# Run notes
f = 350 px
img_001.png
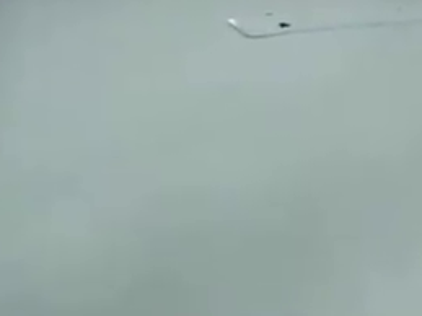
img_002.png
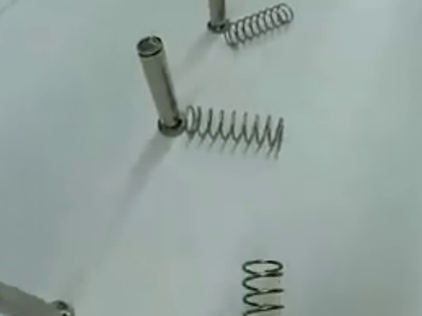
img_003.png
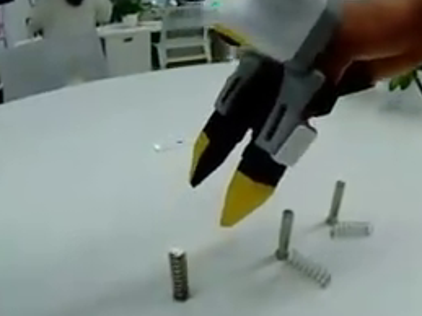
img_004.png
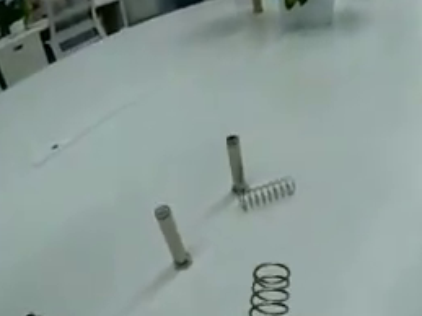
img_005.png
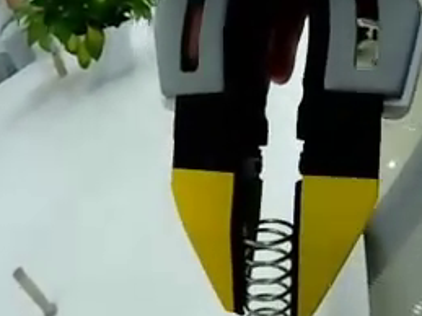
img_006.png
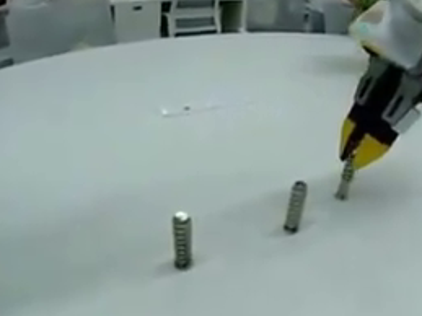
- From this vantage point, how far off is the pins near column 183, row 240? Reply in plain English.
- The pins near column 183, row 240 appear at a camera distance of 0.279 m.
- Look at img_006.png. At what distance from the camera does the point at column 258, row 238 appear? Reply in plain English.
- The scene depth at the point at column 258, row 238 is 0.333 m.
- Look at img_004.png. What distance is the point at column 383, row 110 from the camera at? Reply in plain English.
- The z-distance from the camera to the point at column 383, row 110 is 0.407 m.
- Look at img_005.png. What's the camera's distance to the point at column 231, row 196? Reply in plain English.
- From the lens, the point at column 231, row 196 is about 0.096 m away.
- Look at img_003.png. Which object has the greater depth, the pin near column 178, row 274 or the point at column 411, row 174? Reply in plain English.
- From the camera's viewpoint, the farther of the pin near column 178, row 274 and the point at column 411, row 174 is the point at column 411, row 174.
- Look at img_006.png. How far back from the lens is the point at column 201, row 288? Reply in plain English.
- From the lens, the point at column 201, row 288 is about 0.279 m away.
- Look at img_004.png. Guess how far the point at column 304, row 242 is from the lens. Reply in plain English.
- From where the picture was taken, the point at column 304, row 242 is about 0.260 m away.
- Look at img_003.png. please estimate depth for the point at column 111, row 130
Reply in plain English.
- The camera sees the point at column 111, row 130 at a depth of 0.685 m.
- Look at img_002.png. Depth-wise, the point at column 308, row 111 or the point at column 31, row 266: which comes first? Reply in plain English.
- Measured from the camera, the closer of the point at column 308, row 111 and the point at column 31, row 266 is the point at column 31, row 266.
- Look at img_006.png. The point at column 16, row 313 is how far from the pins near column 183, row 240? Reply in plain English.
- In the real scene, the pins near column 183, row 240 and the point at column 16, row 313 are separated by 0.167 m, point to point.
